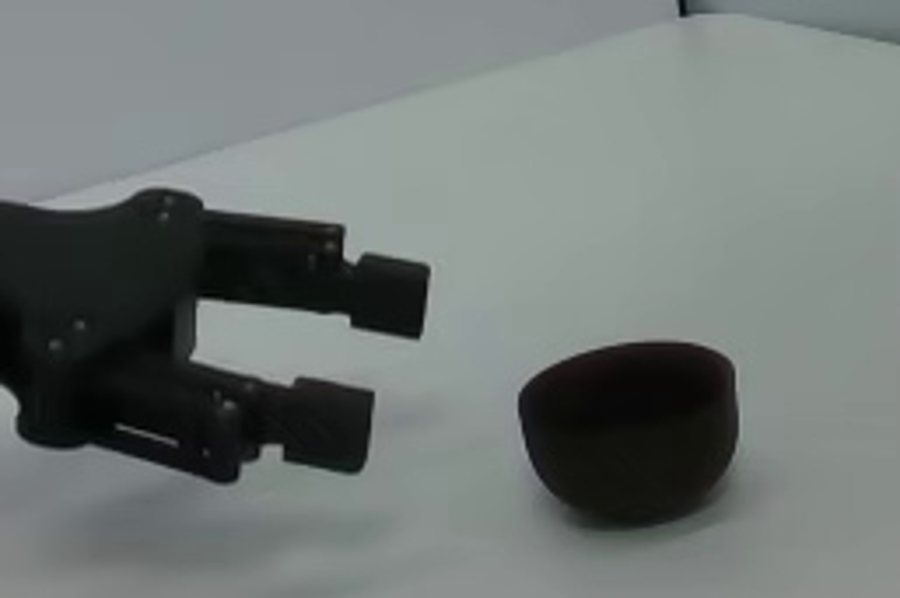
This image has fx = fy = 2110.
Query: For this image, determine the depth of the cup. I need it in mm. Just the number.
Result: 467
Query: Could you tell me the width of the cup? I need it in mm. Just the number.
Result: 49
